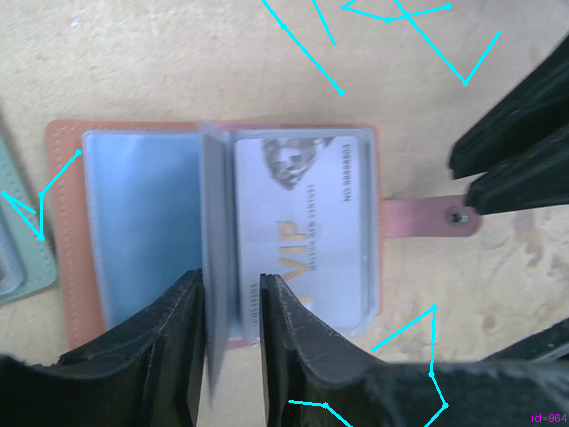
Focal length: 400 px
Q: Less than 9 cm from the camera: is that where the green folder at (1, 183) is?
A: Nope
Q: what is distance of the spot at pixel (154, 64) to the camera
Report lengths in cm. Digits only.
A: 16.2
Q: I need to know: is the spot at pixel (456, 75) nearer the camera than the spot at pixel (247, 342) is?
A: Nope
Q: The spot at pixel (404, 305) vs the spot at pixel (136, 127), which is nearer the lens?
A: spot at pixel (136, 127)
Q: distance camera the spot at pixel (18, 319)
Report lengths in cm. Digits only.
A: 14.3
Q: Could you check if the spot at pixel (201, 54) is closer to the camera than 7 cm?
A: Nope
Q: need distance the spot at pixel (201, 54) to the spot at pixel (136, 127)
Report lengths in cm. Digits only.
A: 4.4
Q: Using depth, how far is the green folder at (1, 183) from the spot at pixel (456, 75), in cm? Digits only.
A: 24.6
